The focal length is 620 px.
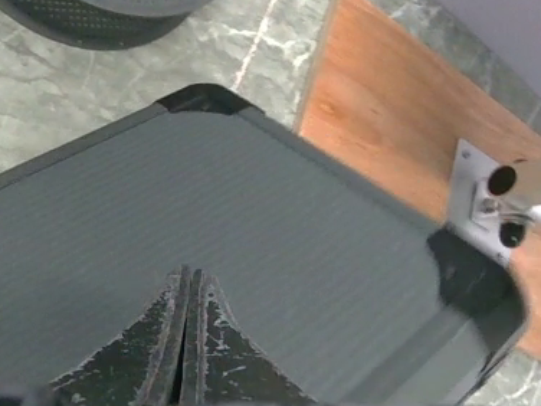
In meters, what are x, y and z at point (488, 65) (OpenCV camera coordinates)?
(0.225, -0.143, 0.666)

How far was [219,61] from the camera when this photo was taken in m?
0.470

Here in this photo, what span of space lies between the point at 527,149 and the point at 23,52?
51.1 centimetres

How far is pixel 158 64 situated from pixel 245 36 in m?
0.082

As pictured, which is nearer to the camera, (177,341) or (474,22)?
(177,341)

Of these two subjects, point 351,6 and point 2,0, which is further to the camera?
point 351,6

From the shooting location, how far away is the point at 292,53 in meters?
0.513

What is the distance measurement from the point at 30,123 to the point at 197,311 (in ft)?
1.029

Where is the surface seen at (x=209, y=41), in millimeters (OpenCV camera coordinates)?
(-47, -122, 467)

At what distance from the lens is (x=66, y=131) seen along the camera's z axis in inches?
15.55

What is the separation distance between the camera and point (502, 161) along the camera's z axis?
0.638 m

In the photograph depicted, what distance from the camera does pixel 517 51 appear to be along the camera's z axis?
0.666 metres

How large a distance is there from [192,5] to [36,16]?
99 millimetres

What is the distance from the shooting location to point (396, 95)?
1.841ft

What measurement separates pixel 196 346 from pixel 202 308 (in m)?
0.019

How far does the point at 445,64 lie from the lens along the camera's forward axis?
605 mm

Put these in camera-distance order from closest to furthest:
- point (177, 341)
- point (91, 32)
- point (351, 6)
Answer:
point (177, 341), point (91, 32), point (351, 6)

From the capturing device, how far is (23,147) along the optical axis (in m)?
0.378

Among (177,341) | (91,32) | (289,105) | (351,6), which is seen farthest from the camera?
(351,6)

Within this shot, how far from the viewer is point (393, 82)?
56.0 cm

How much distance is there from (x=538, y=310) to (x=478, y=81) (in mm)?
241

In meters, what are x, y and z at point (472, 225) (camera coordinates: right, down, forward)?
(0.188, 0.021, 0.598)

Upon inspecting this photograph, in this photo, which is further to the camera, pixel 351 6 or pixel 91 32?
pixel 351 6
